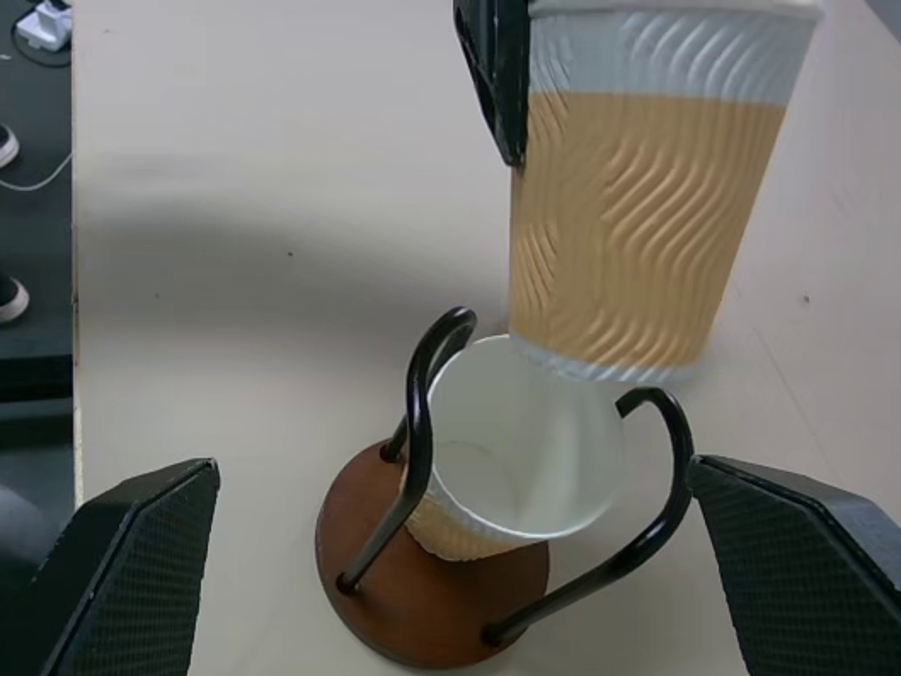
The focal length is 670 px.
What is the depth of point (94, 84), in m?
0.39
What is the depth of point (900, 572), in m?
0.07
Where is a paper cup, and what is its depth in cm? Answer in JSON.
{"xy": [654, 103], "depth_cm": 14.8}
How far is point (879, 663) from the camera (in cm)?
6.3
